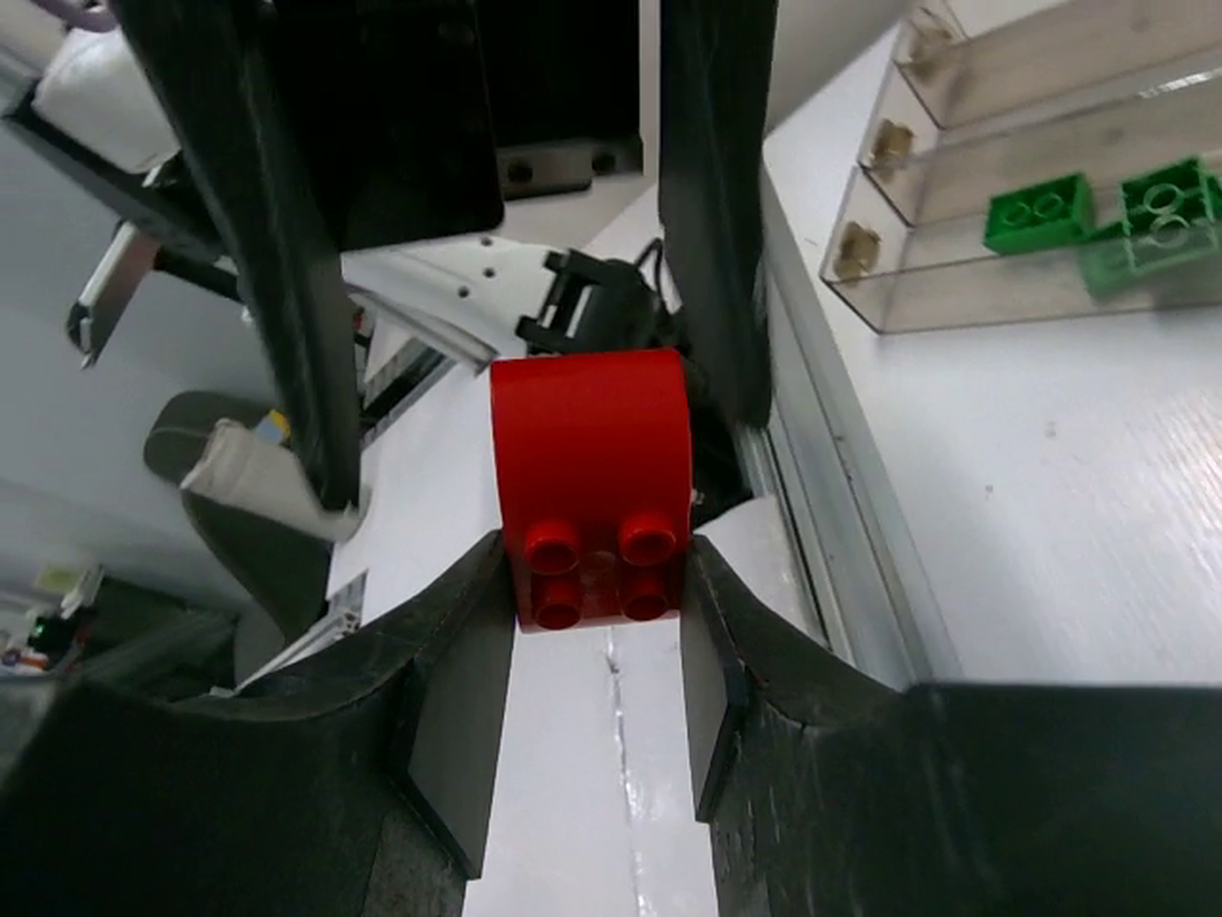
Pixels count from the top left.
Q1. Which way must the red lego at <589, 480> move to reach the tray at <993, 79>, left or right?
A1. right

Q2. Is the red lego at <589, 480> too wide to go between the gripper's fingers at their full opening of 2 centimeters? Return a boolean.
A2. true

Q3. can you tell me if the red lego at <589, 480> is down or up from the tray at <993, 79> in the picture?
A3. down

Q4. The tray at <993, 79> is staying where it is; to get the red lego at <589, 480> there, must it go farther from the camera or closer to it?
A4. farther

